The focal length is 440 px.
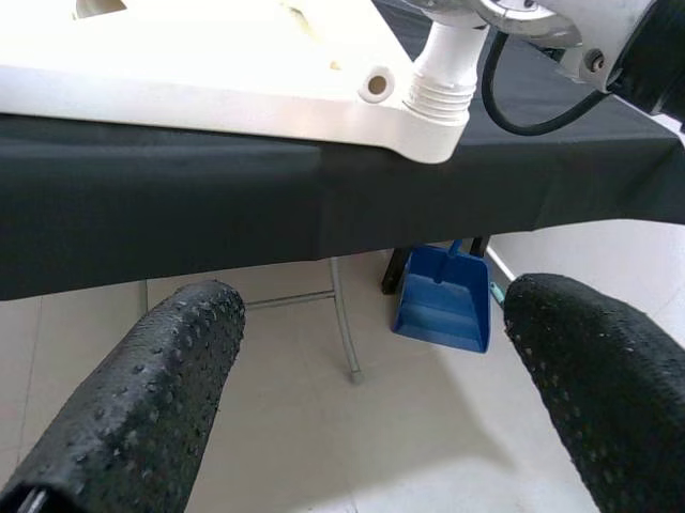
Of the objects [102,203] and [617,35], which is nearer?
[617,35]

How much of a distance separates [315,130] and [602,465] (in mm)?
290

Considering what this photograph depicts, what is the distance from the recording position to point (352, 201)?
36.1cm

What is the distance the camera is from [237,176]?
1.035ft

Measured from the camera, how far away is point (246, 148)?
12.34 inches

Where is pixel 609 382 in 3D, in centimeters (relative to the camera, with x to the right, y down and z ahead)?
(4.3, 2.0, 6.9)

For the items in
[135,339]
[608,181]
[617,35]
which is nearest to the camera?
[135,339]

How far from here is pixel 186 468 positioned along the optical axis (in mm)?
69

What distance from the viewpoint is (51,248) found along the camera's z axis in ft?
0.972

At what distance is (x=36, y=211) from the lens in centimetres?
28.0

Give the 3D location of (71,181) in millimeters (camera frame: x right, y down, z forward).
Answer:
(-175, -49, 280)

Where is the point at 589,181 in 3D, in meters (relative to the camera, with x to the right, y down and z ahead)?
(0.275, -0.085, 0.483)

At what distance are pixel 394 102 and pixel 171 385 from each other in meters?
0.289

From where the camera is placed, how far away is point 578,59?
19.6 cm

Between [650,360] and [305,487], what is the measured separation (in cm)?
87.0

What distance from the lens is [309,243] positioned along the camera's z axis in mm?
372

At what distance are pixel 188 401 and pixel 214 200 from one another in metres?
0.266

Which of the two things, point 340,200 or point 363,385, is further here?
point 363,385

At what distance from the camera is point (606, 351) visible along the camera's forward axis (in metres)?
0.071

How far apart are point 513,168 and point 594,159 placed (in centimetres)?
12.0

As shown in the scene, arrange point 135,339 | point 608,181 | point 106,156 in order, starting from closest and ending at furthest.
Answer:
point 135,339, point 106,156, point 608,181

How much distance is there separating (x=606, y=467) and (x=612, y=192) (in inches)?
21.34

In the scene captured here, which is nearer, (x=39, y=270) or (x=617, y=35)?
(x=617, y=35)
